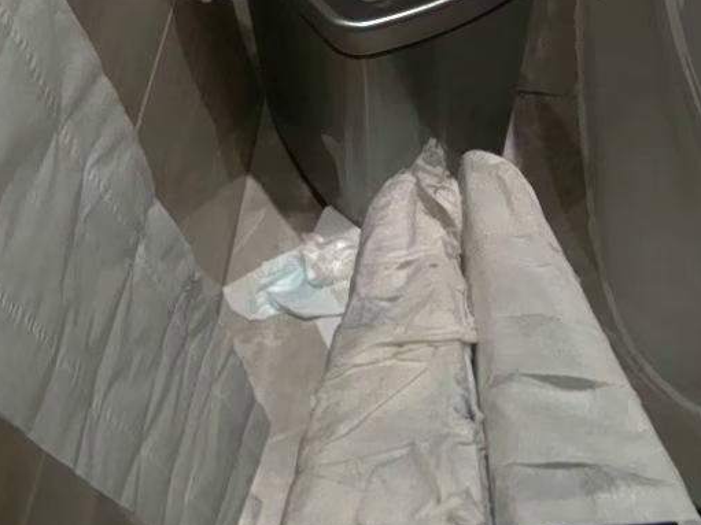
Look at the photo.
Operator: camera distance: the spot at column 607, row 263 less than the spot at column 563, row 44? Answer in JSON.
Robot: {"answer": true}
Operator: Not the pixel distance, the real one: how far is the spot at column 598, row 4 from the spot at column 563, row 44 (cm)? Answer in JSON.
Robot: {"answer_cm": 8.3}
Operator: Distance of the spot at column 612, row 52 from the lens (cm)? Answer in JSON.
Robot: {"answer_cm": 77.6}
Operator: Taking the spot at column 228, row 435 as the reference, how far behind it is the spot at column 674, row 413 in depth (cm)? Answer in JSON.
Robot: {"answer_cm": 26.7}
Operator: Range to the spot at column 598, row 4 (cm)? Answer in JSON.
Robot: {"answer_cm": 83.9}
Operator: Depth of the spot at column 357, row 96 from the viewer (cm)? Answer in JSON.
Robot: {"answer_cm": 63.4}
